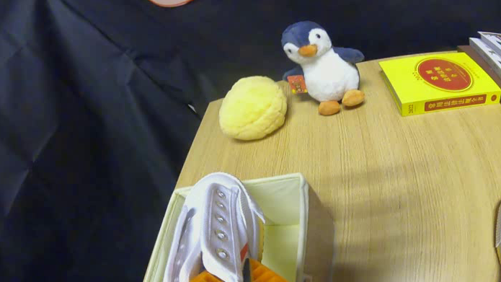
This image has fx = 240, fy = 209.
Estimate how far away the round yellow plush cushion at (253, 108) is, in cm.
51.6
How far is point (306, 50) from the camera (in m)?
0.386
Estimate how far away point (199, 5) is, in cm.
59.2
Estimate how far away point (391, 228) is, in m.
0.281
